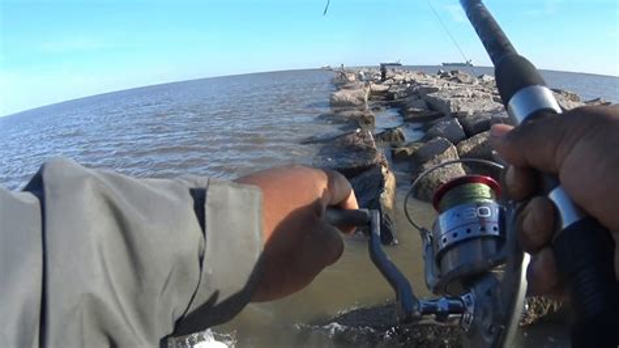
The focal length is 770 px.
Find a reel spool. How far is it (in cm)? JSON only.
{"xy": [462, 230], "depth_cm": 41.9}
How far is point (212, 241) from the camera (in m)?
0.36
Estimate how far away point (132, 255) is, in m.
0.34
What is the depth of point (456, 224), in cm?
42.7
